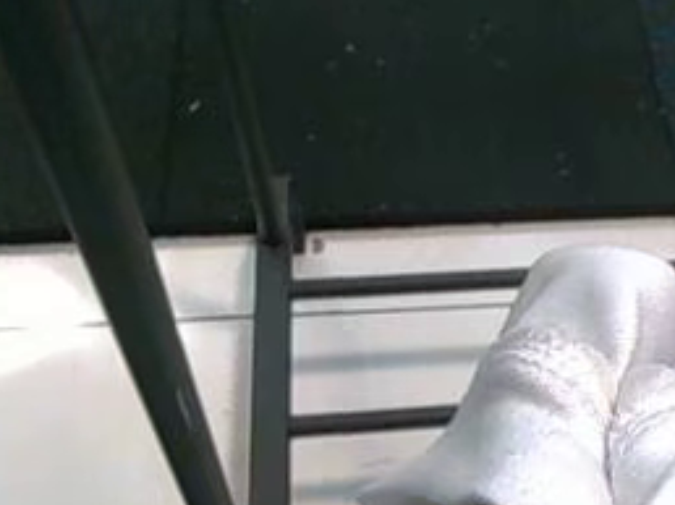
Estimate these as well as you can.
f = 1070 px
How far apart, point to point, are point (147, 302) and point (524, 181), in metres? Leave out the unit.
0.634
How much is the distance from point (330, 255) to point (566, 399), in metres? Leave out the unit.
0.826
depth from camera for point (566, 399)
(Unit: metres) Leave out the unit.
0.083
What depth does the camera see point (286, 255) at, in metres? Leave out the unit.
0.760
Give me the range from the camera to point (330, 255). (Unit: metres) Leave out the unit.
0.908
